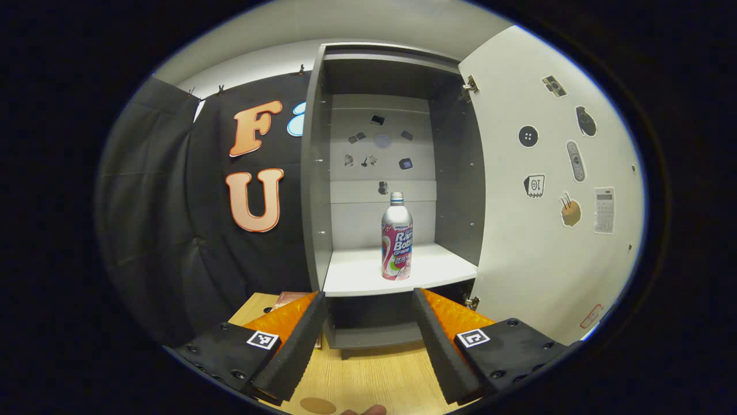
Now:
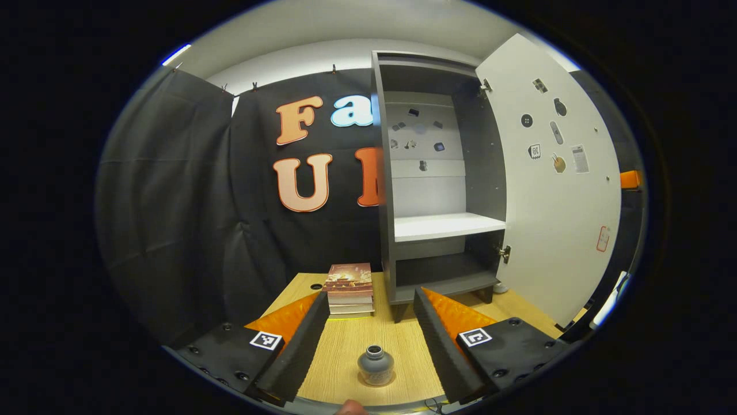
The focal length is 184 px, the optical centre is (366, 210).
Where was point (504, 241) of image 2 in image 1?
[472, 290]
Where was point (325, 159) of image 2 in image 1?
[276, 175]
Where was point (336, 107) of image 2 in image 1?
[295, 113]
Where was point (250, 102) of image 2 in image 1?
[213, 107]
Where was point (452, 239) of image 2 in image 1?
hidden
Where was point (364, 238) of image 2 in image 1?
hidden
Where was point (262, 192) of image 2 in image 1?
[217, 206]
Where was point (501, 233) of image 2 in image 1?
[470, 282]
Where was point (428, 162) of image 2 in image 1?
[390, 183]
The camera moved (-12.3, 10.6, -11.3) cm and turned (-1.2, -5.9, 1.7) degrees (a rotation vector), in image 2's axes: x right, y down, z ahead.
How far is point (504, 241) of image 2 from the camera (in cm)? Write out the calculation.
Match in image 1: (472, 290)
Lens distortion: too large to triangulate
Depth ≈ 45.1 cm
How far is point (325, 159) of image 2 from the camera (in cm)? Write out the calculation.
Match in image 1: (276, 175)
Lens distortion: too large to triangulate
Depth ≈ 91.4 cm
